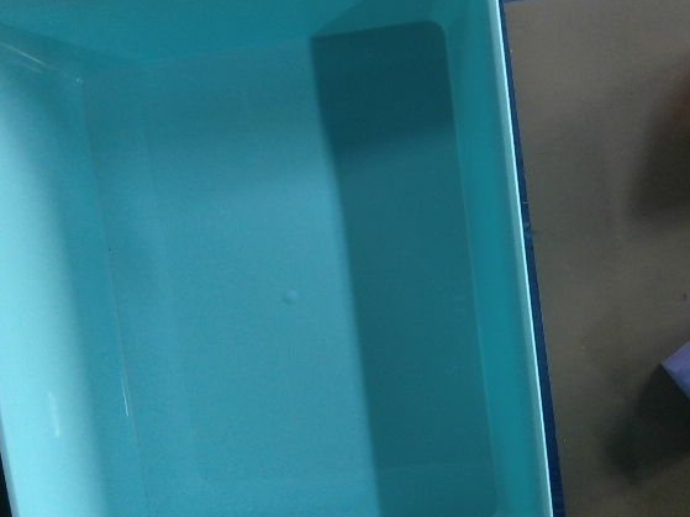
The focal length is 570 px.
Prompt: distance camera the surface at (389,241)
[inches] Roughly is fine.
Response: 13

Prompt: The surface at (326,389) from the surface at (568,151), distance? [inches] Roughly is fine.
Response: 8

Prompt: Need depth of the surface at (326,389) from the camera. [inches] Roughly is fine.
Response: 14

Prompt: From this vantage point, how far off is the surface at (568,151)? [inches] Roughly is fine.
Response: 13

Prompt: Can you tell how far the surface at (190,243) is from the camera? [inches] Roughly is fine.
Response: 14

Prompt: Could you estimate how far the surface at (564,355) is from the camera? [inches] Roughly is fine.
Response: 13

